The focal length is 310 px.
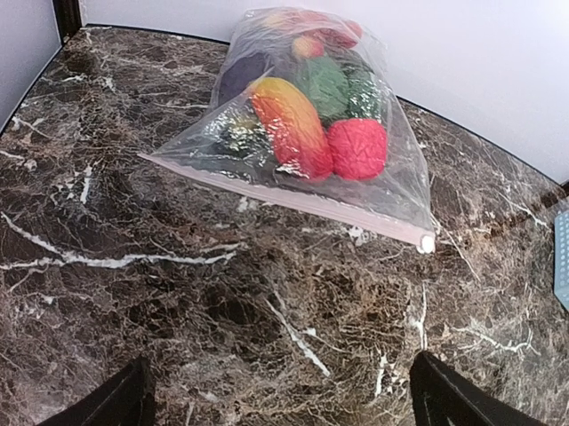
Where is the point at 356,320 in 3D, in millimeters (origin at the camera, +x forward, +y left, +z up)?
(259, -72, -97)

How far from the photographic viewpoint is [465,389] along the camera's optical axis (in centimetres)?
6.2

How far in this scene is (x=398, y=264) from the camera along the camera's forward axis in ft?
0.97

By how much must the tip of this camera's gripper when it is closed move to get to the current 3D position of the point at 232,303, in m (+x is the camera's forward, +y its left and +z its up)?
(0.144, 0.038, -0.018)

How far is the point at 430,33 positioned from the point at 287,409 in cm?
48.2

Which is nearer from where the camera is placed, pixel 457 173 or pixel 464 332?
pixel 464 332

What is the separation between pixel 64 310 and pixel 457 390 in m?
0.25

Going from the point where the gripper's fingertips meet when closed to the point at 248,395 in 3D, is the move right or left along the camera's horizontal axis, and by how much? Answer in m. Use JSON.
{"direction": "left", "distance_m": 0.025}

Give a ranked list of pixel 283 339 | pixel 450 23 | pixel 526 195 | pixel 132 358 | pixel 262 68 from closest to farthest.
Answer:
1. pixel 132 358
2. pixel 283 339
3. pixel 262 68
4. pixel 450 23
5. pixel 526 195

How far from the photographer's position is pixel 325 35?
0.30 metres

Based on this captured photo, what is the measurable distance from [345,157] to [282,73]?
0.320ft

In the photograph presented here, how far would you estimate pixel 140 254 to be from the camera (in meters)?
0.23

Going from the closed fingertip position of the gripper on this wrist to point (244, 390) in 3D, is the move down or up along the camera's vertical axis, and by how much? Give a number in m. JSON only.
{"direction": "down", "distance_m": 0.083}

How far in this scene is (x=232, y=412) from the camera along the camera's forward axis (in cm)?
19.9

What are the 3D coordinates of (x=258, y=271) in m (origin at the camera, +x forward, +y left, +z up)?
(0.254, 0.016, -0.048)

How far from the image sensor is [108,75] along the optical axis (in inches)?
11.67

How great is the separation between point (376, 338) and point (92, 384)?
245mm

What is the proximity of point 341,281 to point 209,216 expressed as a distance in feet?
0.44

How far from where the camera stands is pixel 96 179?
0.802 ft

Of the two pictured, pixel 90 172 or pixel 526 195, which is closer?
pixel 90 172

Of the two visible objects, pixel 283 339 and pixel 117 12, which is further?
pixel 117 12

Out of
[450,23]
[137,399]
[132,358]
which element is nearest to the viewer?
[137,399]

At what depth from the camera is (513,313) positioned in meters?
0.32

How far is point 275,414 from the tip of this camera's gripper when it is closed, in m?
0.15

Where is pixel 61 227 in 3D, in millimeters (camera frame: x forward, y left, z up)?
(218, 185, -11)

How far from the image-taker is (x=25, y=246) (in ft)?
0.66

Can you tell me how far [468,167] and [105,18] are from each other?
611 millimetres
